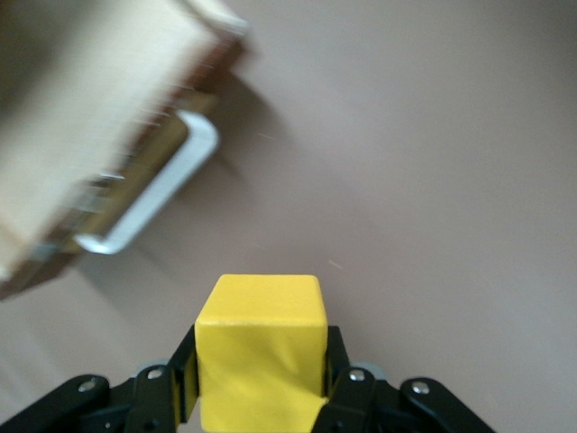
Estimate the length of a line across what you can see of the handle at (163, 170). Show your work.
Physical size ≈ 16.9 cm
Endpoints: (96, 252), (206, 119)
Apparent size = √((206 − 96)² + (252 − 119)²) = 173 px
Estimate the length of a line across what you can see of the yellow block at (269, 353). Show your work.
Physical size ≈ 4.8 cm
Endpoints: (197, 353), (325, 353)
Apparent size = 325 − 197 = 128 px
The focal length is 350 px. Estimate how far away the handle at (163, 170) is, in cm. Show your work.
Distance from the camera = focal length × physical size ÷ apparent size = 350 × 16.9 ÷ 173 = 34.2 cm
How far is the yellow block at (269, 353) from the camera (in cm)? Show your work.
Distance from the camera = focal length × physical size ÷ apparent size = 350 × 4.8 ÷ 128 = 13.1 cm
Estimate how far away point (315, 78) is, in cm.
43.8
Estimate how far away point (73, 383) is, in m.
0.108
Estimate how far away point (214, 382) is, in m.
0.133
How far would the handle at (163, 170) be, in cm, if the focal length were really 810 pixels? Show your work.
Distance from the camera = focal length × physical size ÷ apparent size = 810 × 16.9 ÷ 173 = 79.1 cm
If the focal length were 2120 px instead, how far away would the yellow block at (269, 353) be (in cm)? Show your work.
Distance from the camera = focal length × physical size ÷ apparent size = 2120 × 4.8 ÷ 128 = 79.5 cm
